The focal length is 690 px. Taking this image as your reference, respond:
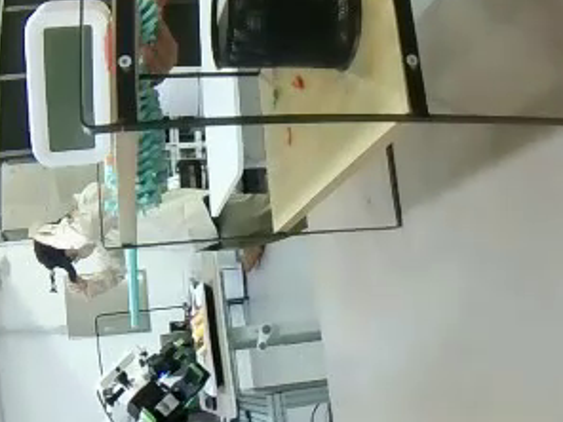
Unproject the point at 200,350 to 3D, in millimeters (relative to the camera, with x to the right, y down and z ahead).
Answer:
(-315, 522, 2559)

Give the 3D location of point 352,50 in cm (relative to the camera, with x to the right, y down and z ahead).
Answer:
(5.1, -12.3, 51.2)

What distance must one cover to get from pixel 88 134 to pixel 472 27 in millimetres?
379

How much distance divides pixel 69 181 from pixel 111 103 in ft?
20.314

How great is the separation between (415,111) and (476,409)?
1.267 ft

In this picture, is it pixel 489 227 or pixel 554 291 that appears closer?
pixel 554 291

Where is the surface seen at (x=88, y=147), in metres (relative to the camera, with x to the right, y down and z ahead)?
(-0.181, -0.061, 0.625)

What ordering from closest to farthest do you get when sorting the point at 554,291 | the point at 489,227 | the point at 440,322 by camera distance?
the point at 554,291, the point at 489,227, the point at 440,322

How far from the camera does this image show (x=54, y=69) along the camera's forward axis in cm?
52.1

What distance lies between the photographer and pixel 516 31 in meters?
0.571

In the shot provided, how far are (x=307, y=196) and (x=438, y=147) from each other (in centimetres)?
16.8

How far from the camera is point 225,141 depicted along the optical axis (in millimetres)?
2229

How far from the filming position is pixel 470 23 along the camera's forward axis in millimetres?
650

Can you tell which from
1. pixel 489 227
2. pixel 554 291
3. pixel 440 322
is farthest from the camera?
pixel 440 322

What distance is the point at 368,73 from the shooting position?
1.610ft

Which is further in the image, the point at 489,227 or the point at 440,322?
the point at 440,322

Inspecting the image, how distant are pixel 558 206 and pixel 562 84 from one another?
101mm

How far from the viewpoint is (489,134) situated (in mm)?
628

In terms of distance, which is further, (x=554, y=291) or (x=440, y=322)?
(x=440, y=322)

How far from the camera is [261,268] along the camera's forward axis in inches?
208.87

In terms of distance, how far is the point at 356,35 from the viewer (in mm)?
504

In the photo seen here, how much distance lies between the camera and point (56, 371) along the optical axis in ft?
19.040

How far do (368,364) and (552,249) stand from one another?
0.493 metres
